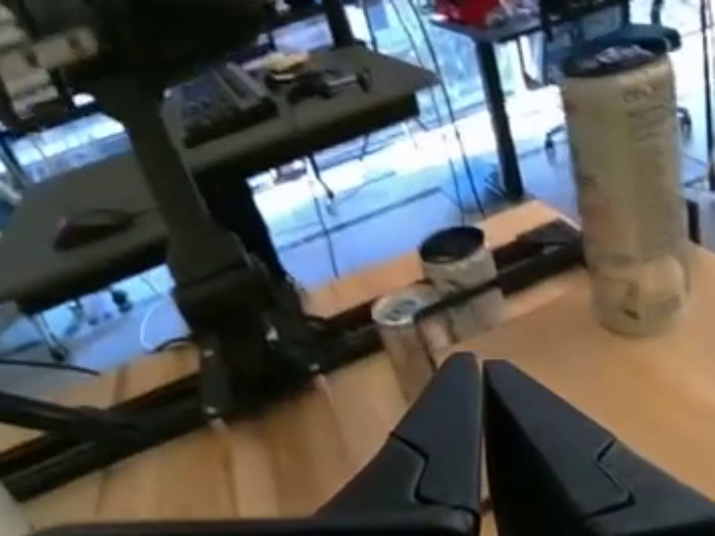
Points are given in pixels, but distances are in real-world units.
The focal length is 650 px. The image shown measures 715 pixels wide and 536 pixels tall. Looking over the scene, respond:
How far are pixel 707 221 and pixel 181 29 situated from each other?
7.792 feet

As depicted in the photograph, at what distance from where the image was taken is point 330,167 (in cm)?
369.2

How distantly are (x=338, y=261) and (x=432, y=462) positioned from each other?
107.24 inches

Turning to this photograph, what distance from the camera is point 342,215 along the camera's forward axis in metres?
3.19

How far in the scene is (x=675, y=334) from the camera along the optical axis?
352 millimetres

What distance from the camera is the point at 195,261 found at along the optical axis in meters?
0.61

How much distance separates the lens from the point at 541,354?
1.228 feet

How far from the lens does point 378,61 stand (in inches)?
47.57

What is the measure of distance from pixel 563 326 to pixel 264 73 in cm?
102.6

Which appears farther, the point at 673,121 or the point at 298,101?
the point at 298,101

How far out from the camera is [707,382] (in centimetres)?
31.4

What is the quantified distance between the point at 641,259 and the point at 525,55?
3017mm

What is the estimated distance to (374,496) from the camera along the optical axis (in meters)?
0.06

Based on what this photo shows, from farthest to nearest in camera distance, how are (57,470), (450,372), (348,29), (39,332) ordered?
(39,332), (348,29), (57,470), (450,372)

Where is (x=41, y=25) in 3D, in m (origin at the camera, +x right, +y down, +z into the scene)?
(-0.138, -0.107, 0.303)

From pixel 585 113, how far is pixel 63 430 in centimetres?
56.5

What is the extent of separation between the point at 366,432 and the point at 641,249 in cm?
33.2

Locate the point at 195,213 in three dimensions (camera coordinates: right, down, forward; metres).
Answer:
(-0.149, -0.051, 0.630)

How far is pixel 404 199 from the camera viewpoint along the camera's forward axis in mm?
3140

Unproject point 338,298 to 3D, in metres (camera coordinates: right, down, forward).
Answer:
(-0.021, 0.037, 0.816)

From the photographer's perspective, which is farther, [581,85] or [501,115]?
[501,115]

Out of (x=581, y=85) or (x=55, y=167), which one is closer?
(x=581, y=85)

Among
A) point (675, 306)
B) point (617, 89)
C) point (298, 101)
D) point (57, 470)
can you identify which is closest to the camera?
point (617, 89)
